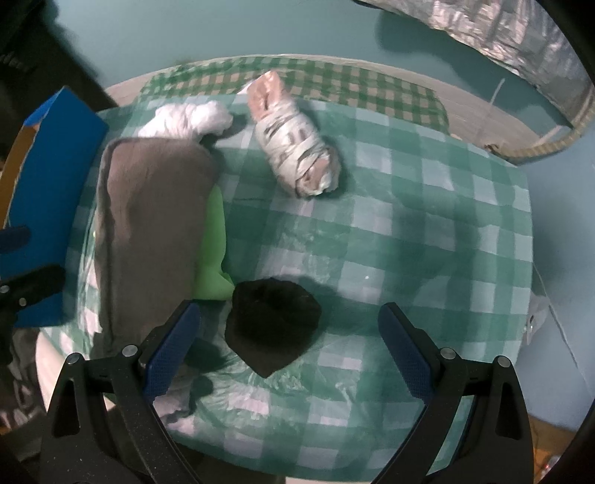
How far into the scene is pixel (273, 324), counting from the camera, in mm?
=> Approximately 137 millimeters.
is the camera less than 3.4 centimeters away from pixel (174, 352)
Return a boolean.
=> false
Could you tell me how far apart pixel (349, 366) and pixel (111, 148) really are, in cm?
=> ~26.9 centimeters
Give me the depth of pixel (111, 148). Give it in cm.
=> I'd say 14.1 centimeters.
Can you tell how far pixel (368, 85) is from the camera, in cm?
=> 57.7 centimeters from the camera.
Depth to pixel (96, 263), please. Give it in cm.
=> Roughly 13.2 centimeters from the viewpoint.
